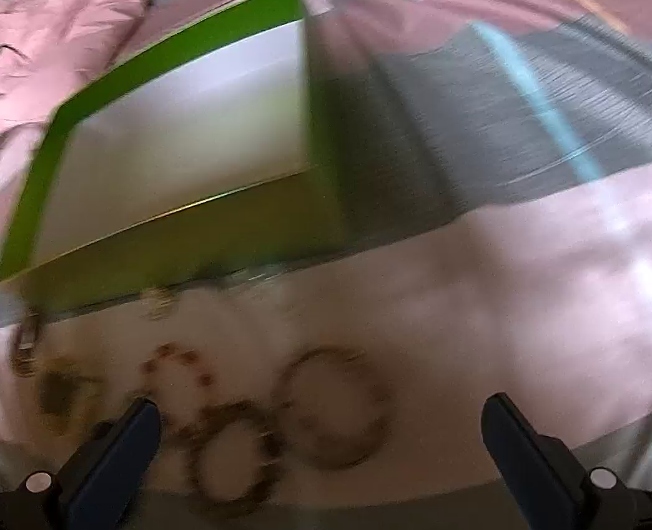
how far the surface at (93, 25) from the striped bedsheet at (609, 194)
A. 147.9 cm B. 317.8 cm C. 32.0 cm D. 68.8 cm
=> D
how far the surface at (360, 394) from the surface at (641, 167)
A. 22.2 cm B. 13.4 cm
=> A
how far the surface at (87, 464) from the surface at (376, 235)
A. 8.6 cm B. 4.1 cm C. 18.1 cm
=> C
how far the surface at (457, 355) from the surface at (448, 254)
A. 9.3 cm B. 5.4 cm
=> B
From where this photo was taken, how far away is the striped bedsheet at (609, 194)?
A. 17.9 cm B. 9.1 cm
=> A
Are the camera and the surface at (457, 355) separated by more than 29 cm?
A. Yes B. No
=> B
